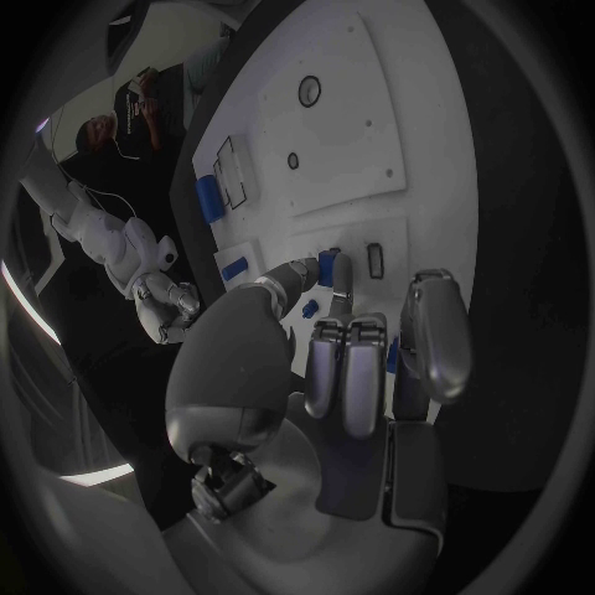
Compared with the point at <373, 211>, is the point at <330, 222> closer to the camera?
No.
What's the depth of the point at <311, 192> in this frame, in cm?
Approx. 13.6 cm.
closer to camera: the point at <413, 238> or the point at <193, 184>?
The point at <413, 238>.
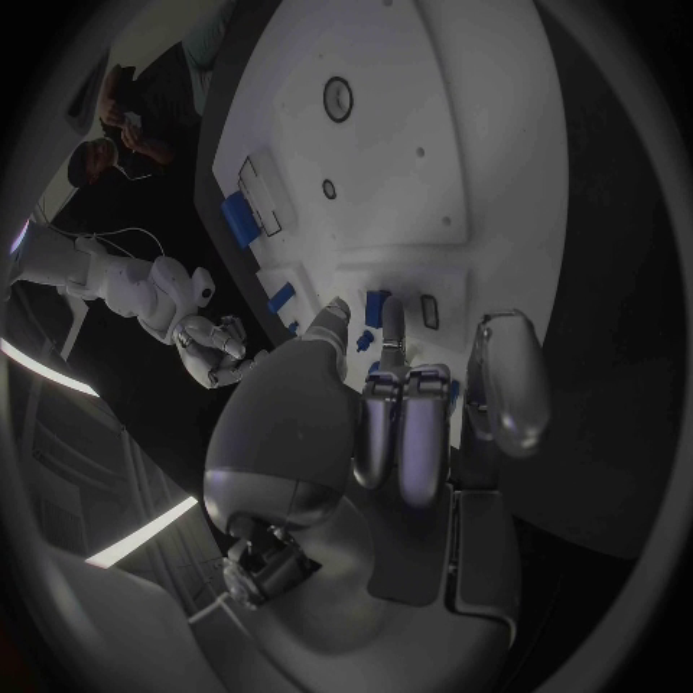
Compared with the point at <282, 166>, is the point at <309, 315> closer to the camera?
No.
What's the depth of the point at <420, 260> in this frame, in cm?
Approx. 12.1 cm.
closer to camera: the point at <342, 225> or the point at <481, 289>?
The point at <481, 289>.
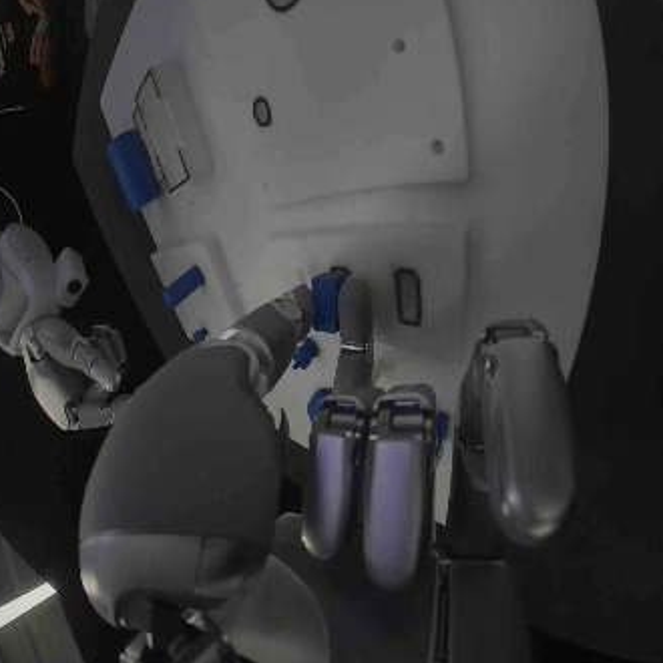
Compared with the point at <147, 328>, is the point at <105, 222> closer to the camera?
Yes.
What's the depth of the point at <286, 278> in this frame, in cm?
Approx. 17.0 cm.
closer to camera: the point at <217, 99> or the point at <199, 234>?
The point at <217, 99>.
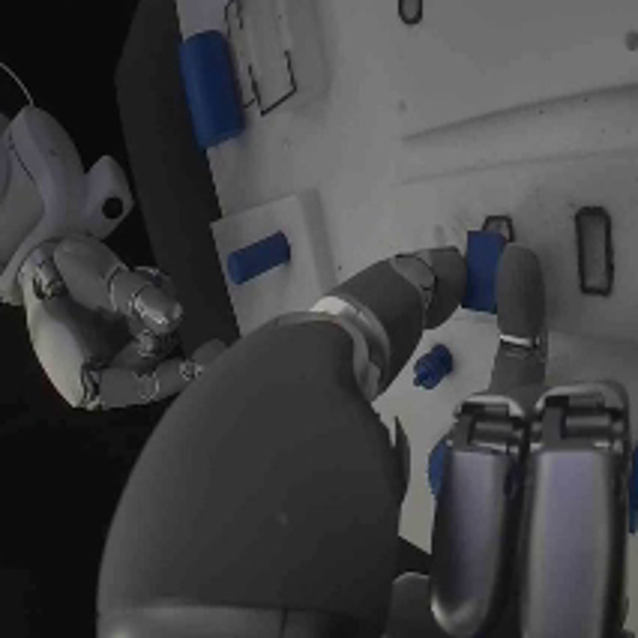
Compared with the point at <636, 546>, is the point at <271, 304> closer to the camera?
No.
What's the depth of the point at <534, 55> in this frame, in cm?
Approx. 10.6 cm.
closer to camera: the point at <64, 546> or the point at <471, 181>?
The point at <471, 181>.
